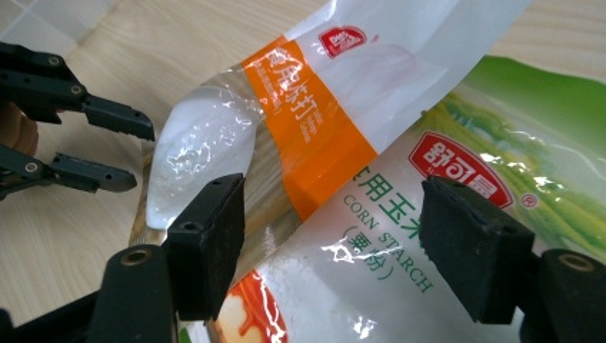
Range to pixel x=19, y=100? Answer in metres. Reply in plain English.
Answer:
It's 0.186m away.
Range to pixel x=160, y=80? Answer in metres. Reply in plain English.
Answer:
It's 0.268m away.
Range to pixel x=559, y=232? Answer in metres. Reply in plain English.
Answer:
It's 0.102m away.
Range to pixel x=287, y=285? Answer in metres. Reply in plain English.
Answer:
It's 0.116m away.
